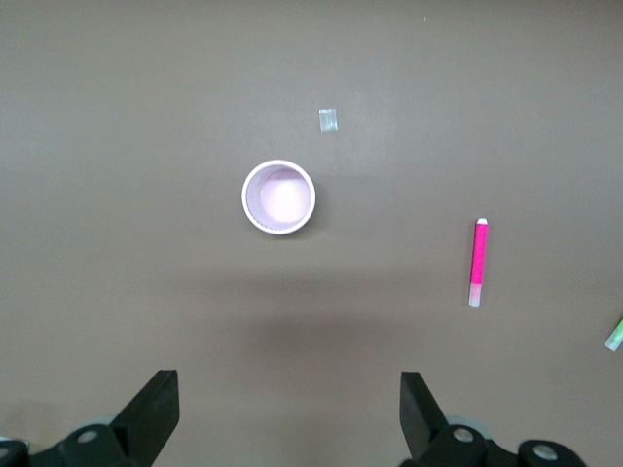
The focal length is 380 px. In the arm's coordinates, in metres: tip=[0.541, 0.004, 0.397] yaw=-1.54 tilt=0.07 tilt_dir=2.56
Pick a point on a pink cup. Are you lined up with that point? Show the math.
Pink cup: pixel (278, 197)
Where the gripper would land: (317, 241)
Error right in the image ≈ -0.054 m
Error up in the image ≈ 0.066 m
Image right, in the arm's axes = (cos(yaw), sin(yaw)) = (cos(-1.54), sin(-1.54)) = (0.031, -1.000)
Image up, in the arm's axes = (-sin(yaw), cos(yaw)) = (1.000, 0.031)
Move = error right × image right + error up × image up = -0.054 × (0.031, -1.000) + 0.066 × (1.000, 0.031) = (0.064, 0.056) m
New position = tip + move = (0.541, 0.004) + (0.064, 0.056) = (0.605, 0.060) m
Length of the move = √(0.064² + 0.056²) = 0.085 m
Lined up (within 0.02 m)? 0.085 ≥ 0.02, so no
